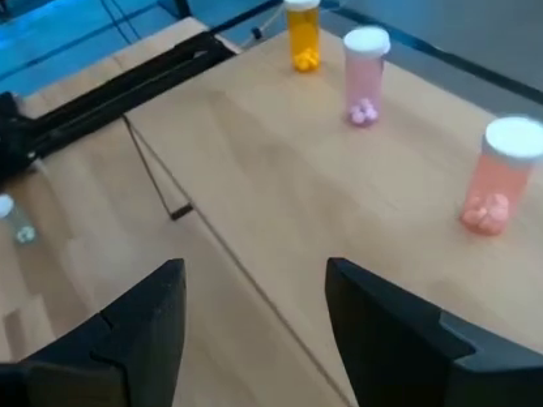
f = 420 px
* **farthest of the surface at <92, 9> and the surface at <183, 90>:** The surface at <92, 9>
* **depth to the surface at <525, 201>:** 9.7 inches
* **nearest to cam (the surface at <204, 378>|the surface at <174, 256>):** The surface at <204, 378>
